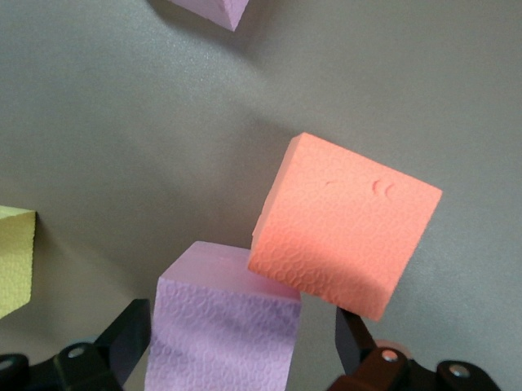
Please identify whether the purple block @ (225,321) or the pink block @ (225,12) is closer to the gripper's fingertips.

the purple block

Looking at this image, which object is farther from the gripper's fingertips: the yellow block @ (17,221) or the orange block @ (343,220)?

the yellow block

